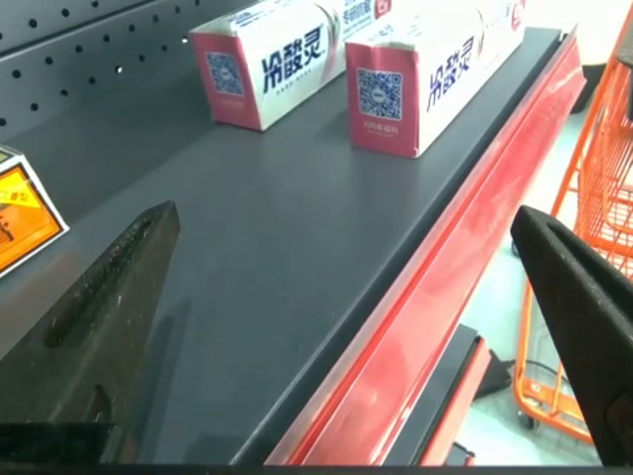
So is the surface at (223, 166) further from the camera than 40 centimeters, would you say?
No
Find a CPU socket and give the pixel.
Not in frame
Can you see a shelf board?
Yes
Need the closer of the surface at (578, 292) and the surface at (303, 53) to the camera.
The surface at (578, 292)
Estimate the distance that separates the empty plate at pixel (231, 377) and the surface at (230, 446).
Not in the image
